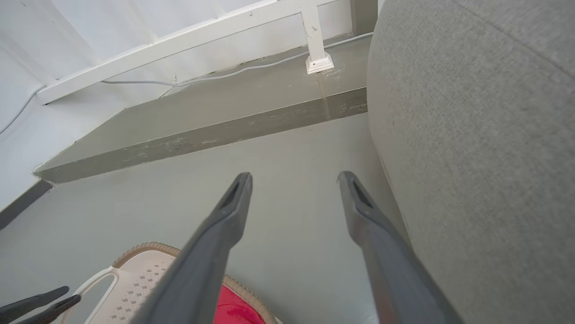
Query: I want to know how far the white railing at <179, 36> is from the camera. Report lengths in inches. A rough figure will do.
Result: roughly 20 inches
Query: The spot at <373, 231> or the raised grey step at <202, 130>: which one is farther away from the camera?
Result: the raised grey step at <202, 130>
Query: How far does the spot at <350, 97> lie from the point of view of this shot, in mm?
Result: roughly 505 millimeters
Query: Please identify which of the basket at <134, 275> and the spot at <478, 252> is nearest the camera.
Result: the spot at <478, 252>
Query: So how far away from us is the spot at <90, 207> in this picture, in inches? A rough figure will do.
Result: roughly 24 inches
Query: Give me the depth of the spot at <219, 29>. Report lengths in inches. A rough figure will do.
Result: roughly 20 inches
